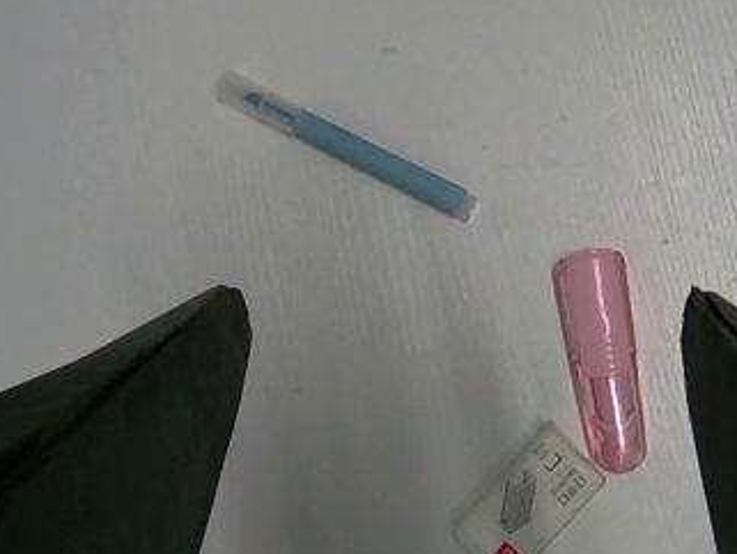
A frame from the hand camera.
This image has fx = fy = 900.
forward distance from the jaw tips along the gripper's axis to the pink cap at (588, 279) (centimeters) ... 11.8
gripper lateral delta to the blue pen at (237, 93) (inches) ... 4.2 to the left
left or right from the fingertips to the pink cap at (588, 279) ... right
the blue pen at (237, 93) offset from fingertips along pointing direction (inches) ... 7.6
